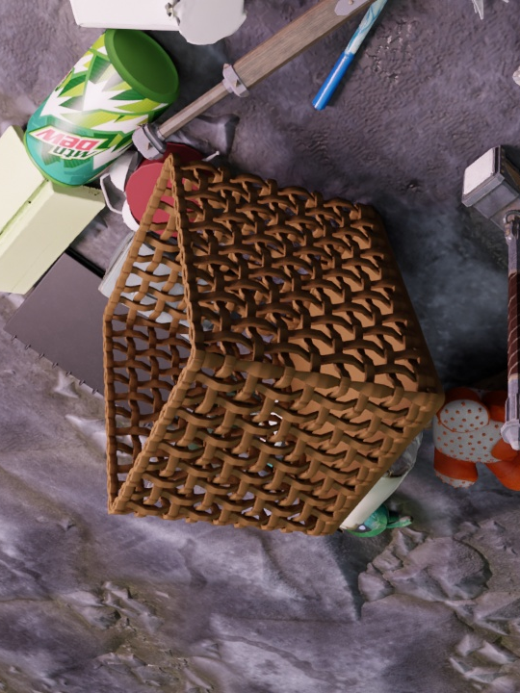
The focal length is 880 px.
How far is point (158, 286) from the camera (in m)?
0.927
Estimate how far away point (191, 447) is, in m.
1.037
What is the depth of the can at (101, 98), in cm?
80.5
